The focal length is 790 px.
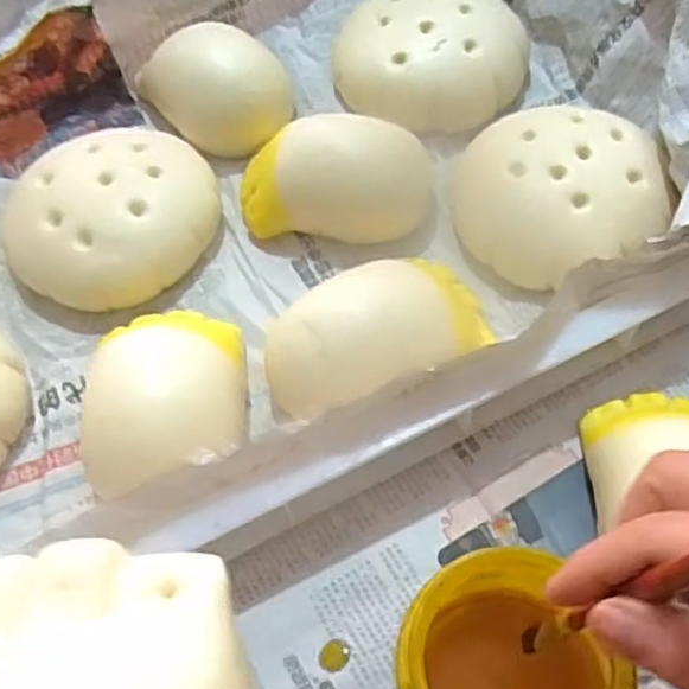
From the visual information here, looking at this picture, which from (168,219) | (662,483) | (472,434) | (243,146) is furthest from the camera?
(243,146)

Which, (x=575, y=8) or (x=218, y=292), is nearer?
(x=218, y=292)

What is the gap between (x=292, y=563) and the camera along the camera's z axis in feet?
1.276

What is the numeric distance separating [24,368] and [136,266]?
0.085m

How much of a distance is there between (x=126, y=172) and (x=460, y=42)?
22.5cm

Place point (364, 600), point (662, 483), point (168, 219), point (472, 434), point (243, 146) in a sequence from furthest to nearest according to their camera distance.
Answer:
point (243, 146)
point (168, 219)
point (472, 434)
point (364, 600)
point (662, 483)

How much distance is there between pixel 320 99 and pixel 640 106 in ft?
0.683

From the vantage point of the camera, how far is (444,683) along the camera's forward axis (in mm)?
349

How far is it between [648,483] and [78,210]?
35.7 centimetres

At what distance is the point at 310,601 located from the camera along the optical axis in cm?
37.6

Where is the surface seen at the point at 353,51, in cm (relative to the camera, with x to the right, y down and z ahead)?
(0.6, -19.2, 52.1)

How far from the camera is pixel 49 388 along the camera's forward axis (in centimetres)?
44.2

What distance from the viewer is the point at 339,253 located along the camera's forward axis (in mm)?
475

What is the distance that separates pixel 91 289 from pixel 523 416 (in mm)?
255

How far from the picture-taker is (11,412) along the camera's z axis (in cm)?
41.7

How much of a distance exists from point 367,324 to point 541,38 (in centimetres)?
29.1

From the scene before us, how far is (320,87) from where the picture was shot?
54.2cm

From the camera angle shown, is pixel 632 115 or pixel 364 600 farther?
pixel 632 115

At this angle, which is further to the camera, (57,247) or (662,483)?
(57,247)

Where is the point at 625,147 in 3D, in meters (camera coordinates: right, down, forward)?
(0.162, -0.113, 0.450)

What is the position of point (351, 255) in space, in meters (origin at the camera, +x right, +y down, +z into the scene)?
(0.004, -0.053, 0.474)

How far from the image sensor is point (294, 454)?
1.196ft

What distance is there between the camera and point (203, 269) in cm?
47.8
